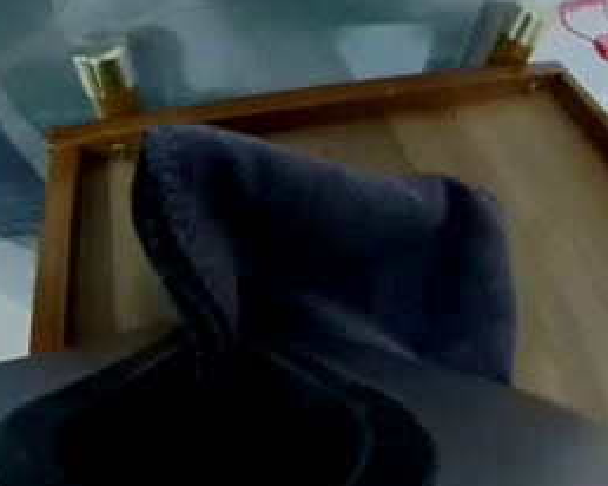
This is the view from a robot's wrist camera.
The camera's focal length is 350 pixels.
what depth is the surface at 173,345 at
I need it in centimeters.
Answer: Roughly 9.2 cm.
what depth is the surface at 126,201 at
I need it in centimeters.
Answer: Roughly 13.5 cm.
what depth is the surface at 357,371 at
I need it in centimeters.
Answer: Roughly 8.5 cm.
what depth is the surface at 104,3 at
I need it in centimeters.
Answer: Roughly 12.4 cm.
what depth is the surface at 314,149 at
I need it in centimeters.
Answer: Roughly 15.9 cm.
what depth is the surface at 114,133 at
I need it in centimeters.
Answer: Roughly 13.1 cm.
